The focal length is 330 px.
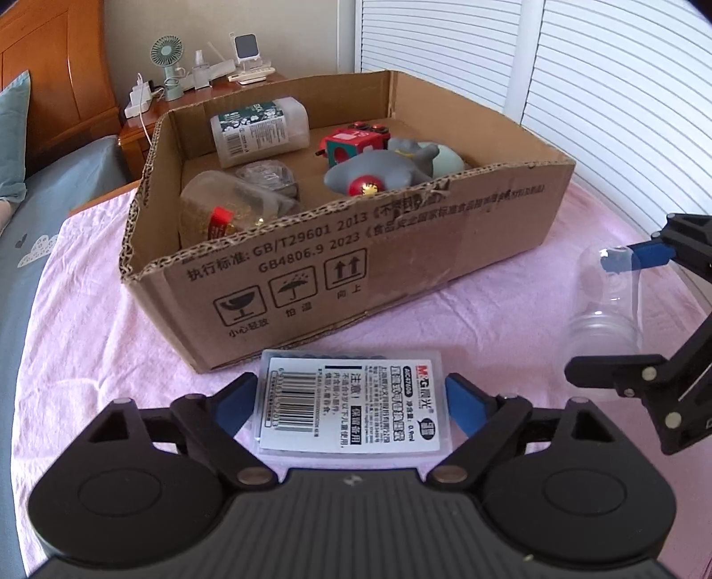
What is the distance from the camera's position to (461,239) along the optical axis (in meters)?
0.166

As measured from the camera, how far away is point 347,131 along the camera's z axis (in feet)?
0.802

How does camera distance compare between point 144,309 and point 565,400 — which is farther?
point 565,400

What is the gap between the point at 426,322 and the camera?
17.9 cm

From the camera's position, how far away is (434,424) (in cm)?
13.1

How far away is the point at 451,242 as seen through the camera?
164 millimetres

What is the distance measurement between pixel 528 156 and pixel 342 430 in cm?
21.3

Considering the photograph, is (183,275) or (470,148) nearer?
(183,275)

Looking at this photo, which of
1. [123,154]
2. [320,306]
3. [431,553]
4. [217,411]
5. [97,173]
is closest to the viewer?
[431,553]

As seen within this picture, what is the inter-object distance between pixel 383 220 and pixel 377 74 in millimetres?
276

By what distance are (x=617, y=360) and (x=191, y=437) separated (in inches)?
6.44

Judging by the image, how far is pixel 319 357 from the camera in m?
0.152

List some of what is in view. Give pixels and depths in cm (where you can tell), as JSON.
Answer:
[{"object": "flat clear plastic case", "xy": [356, 415]}, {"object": "red toy", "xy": [356, 142], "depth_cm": 22.1}, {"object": "grey toy", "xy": [378, 174], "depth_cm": 16.2}, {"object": "white bottle", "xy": [258, 130], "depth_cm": 24.5}, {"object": "snack jar", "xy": [217, 209], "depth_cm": 15.7}, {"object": "cardboard box", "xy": [356, 249], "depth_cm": 13.8}]

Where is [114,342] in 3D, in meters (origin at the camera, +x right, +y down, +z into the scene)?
(-0.149, 0.027, 0.168)

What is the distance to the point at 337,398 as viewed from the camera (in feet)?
0.450

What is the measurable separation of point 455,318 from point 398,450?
0.281 ft

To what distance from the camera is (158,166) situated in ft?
0.586

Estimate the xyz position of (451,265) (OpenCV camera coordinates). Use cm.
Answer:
(5.6, -1.9, 18.0)
